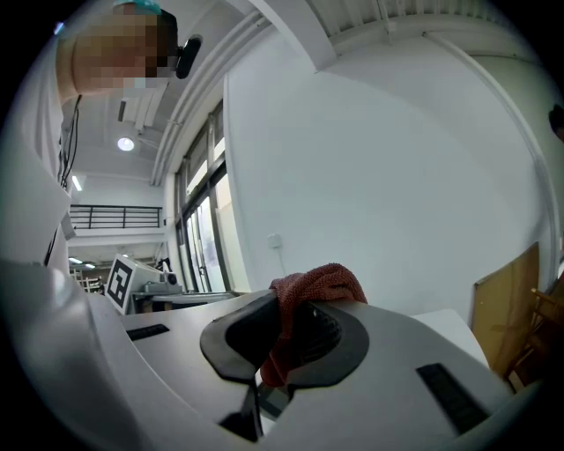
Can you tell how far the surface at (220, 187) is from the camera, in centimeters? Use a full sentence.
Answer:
From where the picture was taken, the surface at (220, 187) is about 200 centimeters away.
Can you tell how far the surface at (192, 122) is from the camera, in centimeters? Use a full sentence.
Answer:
From where the picture was taken, the surface at (192, 122) is about 254 centimeters away.
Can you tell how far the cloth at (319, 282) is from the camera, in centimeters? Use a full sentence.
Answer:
From where the picture was taken, the cloth at (319, 282) is about 8 centimeters away.
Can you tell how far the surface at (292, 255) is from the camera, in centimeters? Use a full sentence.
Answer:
From where the picture was taken, the surface at (292, 255) is about 81 centimeters away.
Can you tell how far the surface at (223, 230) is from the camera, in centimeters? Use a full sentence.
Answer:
From where the picture was taken, the surface at (223, 230) is about 191 centimeters away.
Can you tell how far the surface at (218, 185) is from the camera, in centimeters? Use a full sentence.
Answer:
From where the picture was taken, the surface at (218, 185) is about 205 centimeters away.
